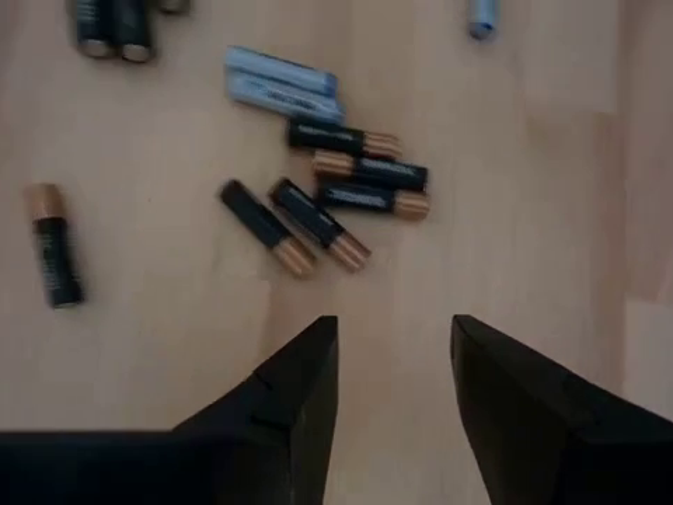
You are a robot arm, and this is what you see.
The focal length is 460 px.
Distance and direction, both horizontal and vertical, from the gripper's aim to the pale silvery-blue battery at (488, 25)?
4.7 cm right; 8.1 cm up
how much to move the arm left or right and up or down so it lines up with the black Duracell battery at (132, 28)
8.9 cm left; 7.7 cm up
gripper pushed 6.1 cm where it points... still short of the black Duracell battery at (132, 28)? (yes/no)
yes
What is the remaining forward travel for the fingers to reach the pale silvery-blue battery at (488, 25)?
roughly 11.0 cm
